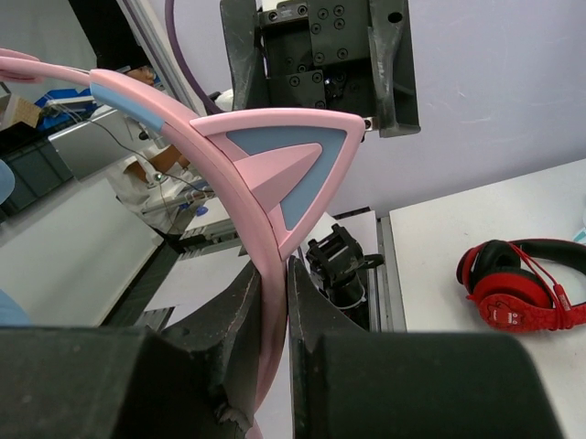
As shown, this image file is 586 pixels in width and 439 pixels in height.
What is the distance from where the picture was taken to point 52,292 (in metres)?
2.466

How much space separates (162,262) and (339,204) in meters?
2.720

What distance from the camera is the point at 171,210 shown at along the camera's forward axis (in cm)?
156.7

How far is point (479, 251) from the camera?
50.4 cm

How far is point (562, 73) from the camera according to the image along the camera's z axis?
66.9 cm

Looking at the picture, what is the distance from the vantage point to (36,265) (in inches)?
94.78

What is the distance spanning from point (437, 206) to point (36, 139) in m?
2.849

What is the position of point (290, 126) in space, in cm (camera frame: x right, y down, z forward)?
(-0.1, -3.0, 10.8)

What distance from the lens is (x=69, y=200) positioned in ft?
8.954

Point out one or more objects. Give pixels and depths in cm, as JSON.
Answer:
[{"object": "pink headband", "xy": [267, 302], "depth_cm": 12.1}, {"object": "cat ear", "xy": [288, 174], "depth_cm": 11.2}]

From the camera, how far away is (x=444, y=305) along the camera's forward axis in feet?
1.826

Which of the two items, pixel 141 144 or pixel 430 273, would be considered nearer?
pixel 430 273

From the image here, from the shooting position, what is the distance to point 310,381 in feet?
0.160

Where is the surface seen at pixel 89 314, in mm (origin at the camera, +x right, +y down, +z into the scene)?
(-1535, 672, 2672)

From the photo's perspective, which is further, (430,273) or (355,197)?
(355,197)

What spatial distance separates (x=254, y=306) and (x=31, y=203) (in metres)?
2.955

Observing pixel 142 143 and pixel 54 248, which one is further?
pixel 54 248
